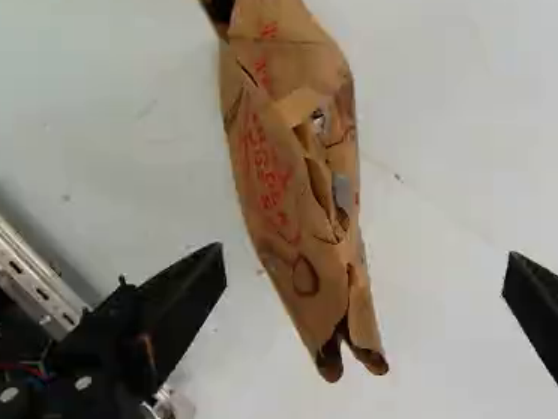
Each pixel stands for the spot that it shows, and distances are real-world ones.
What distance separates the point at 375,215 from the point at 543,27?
41.3 centimetres

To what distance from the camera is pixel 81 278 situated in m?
0.67

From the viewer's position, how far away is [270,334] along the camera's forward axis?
697 mm

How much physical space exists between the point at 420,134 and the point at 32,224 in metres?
0.62

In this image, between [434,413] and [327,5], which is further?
[434,413]

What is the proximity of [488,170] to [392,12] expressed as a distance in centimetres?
31.3

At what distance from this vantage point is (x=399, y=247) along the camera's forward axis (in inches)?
24.75

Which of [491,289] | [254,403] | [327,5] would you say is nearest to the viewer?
[327,5]

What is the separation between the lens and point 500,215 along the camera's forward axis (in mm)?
597

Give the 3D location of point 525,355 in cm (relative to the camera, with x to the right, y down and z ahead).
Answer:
(53.7, 32.6, 70.6)

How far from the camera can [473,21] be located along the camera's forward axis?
48.8 cm

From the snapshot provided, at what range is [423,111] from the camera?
1.785ft

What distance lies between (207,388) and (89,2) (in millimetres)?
658

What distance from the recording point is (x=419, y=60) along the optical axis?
0.52 m

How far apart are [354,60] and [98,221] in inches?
18.47

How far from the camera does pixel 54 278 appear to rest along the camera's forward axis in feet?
1.99

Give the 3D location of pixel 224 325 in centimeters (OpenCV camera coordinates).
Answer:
(-9.1, 20.6, 69.1)

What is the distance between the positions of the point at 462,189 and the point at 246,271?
0.41 meters

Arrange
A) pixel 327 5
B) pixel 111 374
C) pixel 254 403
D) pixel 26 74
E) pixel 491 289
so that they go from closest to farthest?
pixel 111 374 → pixel 327 5 → pixel 26 74 → pixel 491 289 → pixel 254 403

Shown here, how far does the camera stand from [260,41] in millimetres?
254

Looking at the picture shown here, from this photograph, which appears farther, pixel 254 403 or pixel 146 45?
pixel 254 403

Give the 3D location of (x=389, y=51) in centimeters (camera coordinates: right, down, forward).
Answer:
(16.7, -24.3, 51.7)
